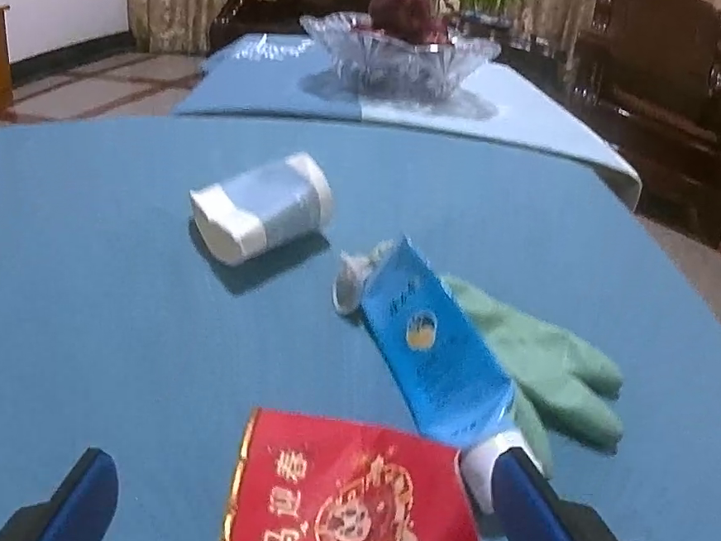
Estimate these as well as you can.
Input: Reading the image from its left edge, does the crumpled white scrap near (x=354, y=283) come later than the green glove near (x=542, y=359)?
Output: no
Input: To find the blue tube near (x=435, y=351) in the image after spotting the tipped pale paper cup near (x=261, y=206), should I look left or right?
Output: right
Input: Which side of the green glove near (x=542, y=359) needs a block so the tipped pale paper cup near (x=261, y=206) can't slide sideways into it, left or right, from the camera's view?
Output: left
